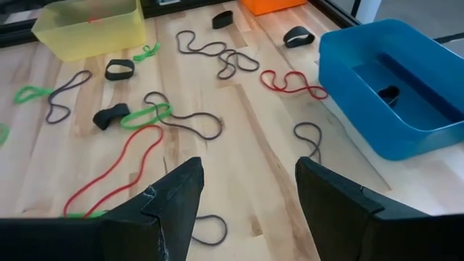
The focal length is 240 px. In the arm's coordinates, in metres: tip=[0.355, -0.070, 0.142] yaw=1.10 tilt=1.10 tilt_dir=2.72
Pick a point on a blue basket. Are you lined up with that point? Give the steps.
Blue basket: at (392, 94)
Spot straight below the gripper: (257, 254)
Error right in the image ≈ 0.191 m
Error up in the image ≈ 0.182 m
Image right, in the arm's axes = (cos(yaw), sin(yaw)) = (cos(1.10), sin(1.10)) = (0.454, 0.891)
Image up, in the arm's axes = (-sin(yaw), cos(yaw)) = (-0.891, 0.454)
Move = error right × image right + error up × image up = 0.191 × (0.454, 0.891) + 0.182 × (-0.891, 0.454) = (-0.075, 0.253) m
New position = tip + move = (0.355, -0.070) + (-0.075, 0.253) = (0.280, 0.183) m
Length of the move = √((-0.075)² + 0.253²) = 0.264 m
Lined up (within 0.02 m)? 0.264 ≥ 0.02, so no
